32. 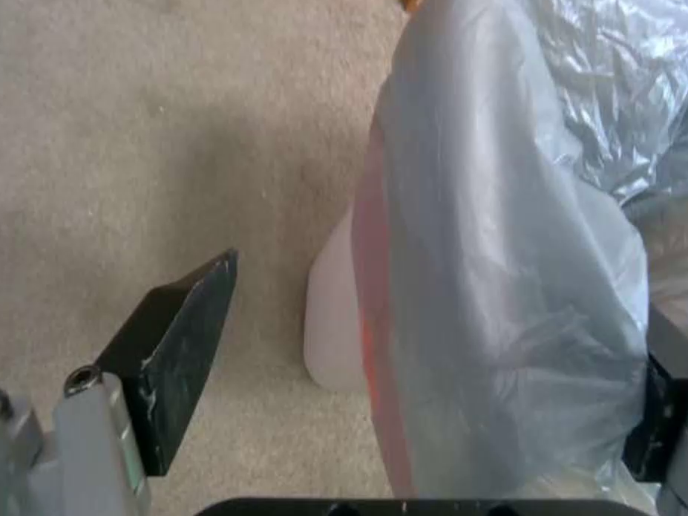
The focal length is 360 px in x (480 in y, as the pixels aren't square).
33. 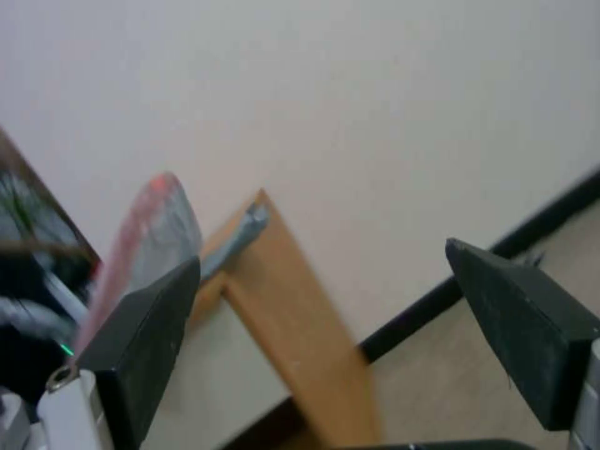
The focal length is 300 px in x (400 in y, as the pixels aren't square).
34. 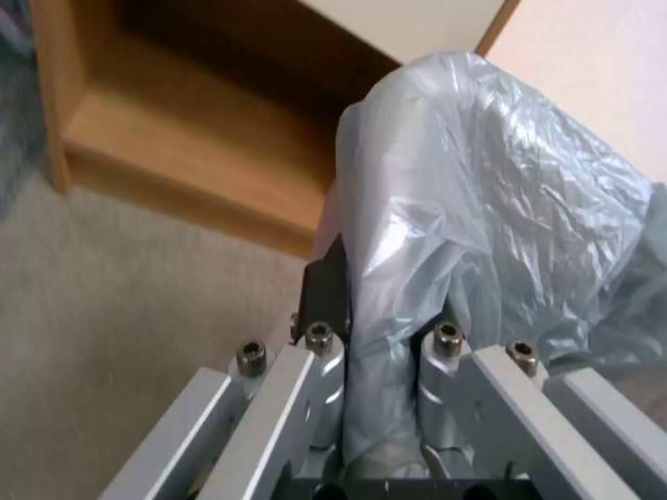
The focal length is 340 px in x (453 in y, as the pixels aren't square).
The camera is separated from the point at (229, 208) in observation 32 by 0.352 m.
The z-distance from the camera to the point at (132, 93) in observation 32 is 0.341 m.
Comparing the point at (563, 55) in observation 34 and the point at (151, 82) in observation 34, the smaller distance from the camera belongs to the point at (151, 82) in observation 34.
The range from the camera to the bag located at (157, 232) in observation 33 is 0.390 m.
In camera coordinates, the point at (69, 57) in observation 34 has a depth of 0.350 m.
